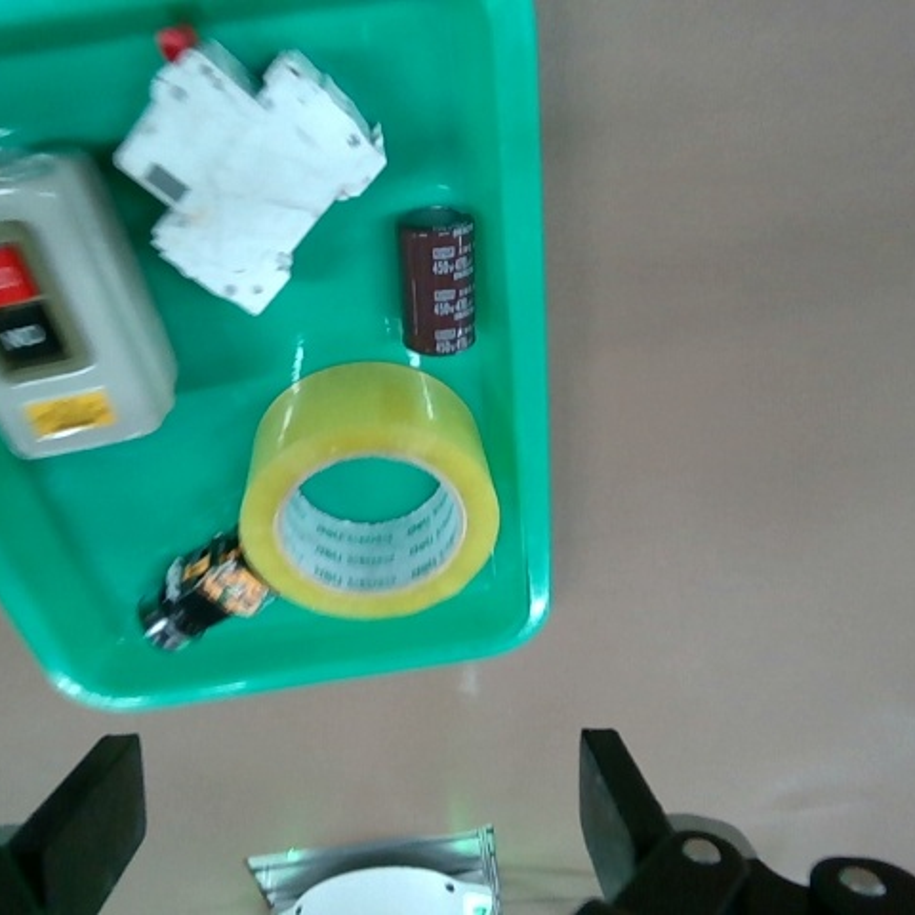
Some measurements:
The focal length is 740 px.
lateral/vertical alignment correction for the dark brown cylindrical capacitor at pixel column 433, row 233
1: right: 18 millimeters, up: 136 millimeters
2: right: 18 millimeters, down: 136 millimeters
1
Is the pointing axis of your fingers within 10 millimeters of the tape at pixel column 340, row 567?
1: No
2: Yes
1
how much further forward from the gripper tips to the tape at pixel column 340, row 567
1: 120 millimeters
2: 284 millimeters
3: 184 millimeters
3
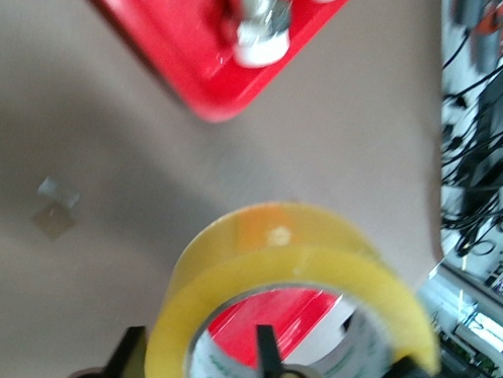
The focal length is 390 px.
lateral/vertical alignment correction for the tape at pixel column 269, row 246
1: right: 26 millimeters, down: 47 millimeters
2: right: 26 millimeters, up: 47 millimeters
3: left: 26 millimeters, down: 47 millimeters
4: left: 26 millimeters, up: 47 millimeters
2
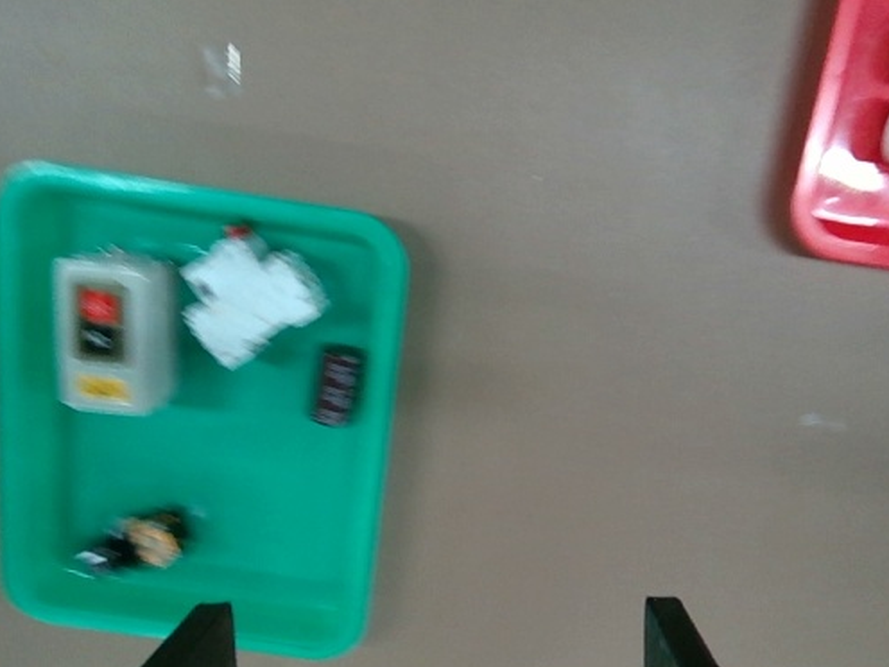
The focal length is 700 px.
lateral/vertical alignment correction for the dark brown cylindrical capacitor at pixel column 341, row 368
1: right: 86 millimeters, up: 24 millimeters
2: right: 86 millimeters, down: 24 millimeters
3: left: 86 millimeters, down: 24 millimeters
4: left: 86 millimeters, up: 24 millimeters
4
